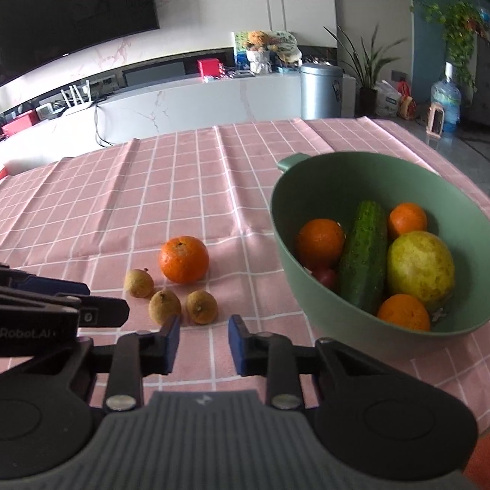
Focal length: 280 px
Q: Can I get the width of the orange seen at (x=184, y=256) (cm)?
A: 4.3
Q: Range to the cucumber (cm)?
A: 17.6
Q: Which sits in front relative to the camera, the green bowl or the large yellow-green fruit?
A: large yellow-green fruit
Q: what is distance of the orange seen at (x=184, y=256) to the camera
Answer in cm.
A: 23.2
